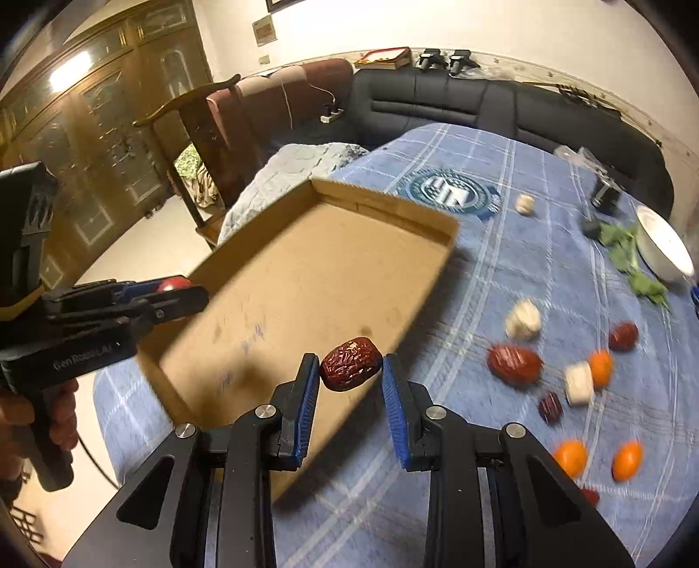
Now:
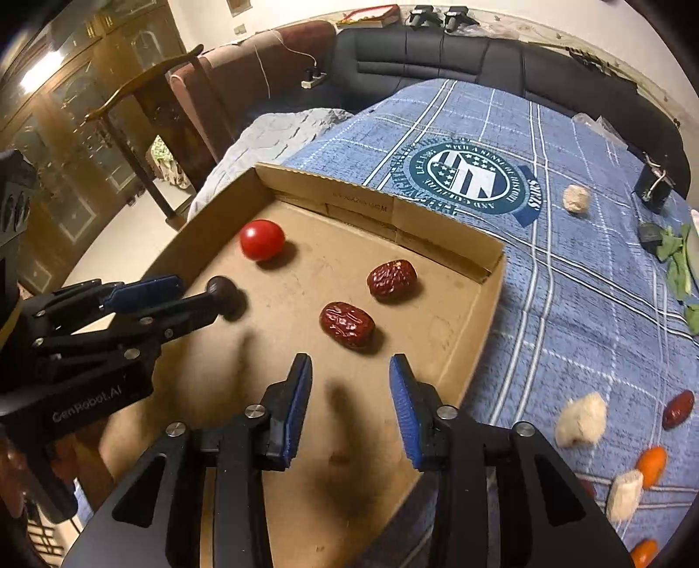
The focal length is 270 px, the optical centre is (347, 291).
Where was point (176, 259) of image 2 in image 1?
[257, 227]
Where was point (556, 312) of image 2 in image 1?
[500, 264]
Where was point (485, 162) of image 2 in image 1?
[462, 184]
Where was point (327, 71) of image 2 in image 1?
[344, 108]
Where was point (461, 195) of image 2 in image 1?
[441, 203]
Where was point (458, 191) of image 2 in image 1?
[440, 201]
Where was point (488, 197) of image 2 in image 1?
[460, 204]
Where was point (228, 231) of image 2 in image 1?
[290, 216]
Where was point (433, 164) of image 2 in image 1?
[425, 185]
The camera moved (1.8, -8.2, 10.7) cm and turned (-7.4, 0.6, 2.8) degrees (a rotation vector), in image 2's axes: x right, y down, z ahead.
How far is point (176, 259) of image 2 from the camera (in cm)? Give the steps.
Match in image 1: (257, 227)
Lens distortion: too large to triangulate
Depth by eye ≈ 17.3 cm
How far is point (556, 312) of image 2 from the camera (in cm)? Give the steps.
Match in image 1: (500, 264)
Lens distortion: too large to triangulate
Depth by eye ≈ 13.9 cm
